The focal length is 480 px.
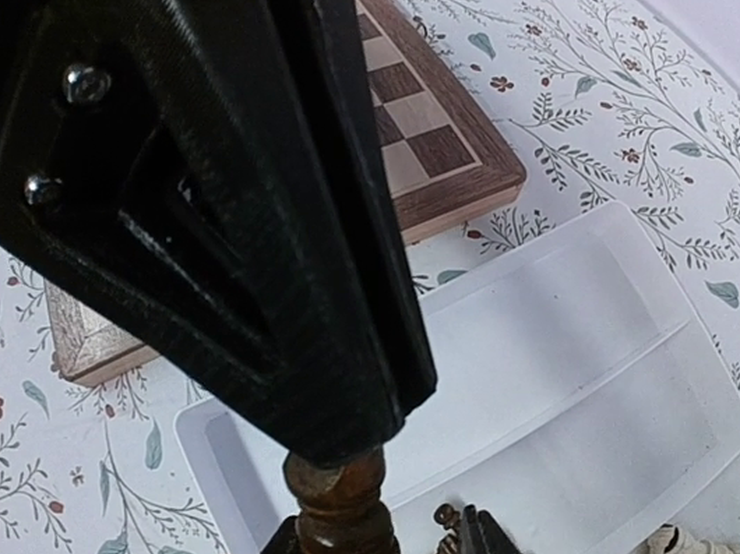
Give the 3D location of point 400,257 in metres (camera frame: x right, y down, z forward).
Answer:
(0.004, -0.003, 0.069)

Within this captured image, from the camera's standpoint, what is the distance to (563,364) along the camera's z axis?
0.242m

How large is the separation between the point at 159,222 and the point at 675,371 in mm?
279

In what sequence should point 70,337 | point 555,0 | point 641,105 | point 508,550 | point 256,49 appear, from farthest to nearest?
point 555,0, point 641,105, point 70,337, point 508,550, point 256,49

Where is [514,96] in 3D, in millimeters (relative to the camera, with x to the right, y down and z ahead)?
(103, -130, 315)

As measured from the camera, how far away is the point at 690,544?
188mm

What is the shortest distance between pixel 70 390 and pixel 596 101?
1.345 ft

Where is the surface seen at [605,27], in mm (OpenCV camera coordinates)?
(211, -228, 354)

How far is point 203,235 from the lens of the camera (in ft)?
0.258

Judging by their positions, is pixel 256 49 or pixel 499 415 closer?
pixel 256 49

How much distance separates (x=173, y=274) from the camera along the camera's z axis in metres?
0.070

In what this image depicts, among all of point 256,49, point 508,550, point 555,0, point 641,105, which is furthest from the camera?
point 555,0

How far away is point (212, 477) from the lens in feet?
0.676

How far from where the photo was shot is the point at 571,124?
0.307 m

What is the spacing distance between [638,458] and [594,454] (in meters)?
0.029

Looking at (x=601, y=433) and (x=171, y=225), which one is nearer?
(x=171, y=225)

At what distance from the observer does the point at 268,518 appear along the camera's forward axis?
214 millimetres

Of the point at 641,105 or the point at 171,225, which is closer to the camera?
the point at 171,225

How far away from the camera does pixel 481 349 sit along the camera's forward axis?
9.68 inches

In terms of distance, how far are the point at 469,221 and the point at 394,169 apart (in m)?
0.055

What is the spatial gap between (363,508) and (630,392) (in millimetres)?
223

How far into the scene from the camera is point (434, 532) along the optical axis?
0.211 m

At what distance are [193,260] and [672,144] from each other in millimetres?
361
